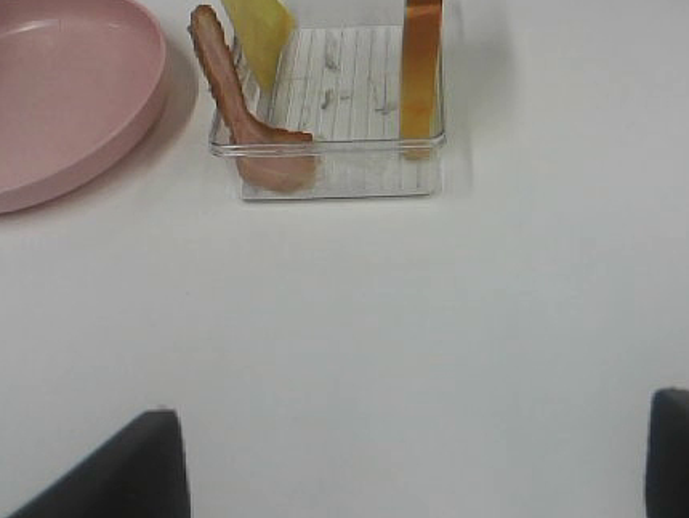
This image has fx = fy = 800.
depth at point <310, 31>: 23.1in
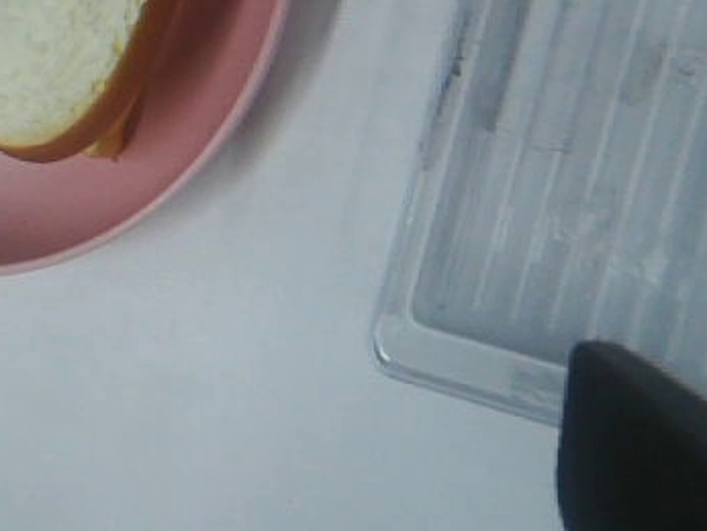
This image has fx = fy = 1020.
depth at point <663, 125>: 11.8in
